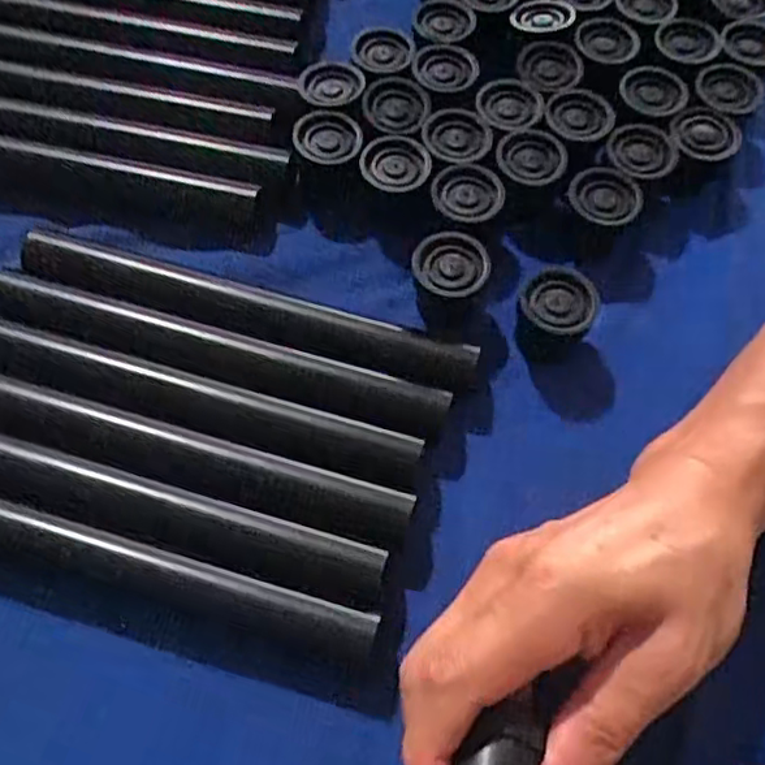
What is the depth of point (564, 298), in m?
0.333
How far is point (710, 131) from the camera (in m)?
0.377
